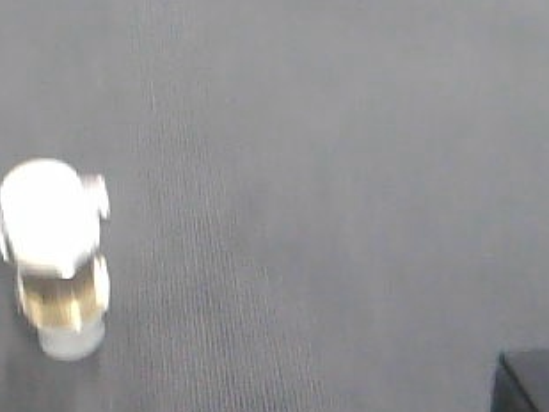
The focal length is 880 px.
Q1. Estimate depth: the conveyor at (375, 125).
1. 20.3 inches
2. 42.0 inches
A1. 1

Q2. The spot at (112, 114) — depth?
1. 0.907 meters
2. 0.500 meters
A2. 2

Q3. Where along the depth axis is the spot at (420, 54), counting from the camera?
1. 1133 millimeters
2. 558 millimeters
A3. 2

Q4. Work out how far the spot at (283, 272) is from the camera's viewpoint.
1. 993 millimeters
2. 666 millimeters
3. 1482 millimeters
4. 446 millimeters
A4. 4

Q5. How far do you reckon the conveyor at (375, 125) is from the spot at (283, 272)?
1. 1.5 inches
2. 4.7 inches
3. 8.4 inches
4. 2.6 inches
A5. 2

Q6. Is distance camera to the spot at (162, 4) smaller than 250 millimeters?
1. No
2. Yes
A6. 1

